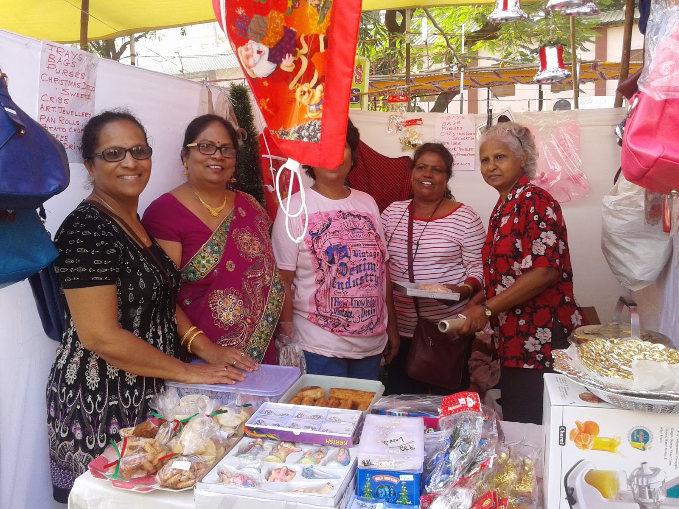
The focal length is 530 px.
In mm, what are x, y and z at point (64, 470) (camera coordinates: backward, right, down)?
(-1756, -905, 711)

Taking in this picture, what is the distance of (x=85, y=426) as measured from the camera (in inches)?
67.4

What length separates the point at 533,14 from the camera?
586 cm

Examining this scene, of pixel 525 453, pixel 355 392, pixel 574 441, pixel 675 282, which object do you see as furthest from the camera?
pixel 675 282

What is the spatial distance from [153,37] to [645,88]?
22.4 feet

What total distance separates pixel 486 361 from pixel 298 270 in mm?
1462

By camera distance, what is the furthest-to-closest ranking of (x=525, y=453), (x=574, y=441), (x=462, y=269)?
1. (x=462, y=269)
2. (x=525, y=453)
3. (x=574, y=441)

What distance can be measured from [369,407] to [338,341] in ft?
2.51

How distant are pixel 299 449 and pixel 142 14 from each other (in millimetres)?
3488

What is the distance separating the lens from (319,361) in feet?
7.76

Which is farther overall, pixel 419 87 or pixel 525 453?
pixel 419 87

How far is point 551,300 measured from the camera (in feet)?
7.30

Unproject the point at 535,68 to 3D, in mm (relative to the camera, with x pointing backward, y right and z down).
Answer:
(-7539, 2765, -2633)

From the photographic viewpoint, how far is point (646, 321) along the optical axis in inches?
104

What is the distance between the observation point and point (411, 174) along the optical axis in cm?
307

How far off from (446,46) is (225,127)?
8031 millimetres

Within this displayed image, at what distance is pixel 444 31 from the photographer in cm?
935

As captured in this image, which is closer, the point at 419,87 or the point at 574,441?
the point at 574,441

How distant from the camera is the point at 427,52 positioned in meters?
9.59

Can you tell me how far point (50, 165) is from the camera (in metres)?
1.42

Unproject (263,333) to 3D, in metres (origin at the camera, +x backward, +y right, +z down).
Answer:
(-2.18, -0.31, 0.32)

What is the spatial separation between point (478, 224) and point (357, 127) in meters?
1.78

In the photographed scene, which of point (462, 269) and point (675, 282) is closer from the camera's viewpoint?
point (675, 282)
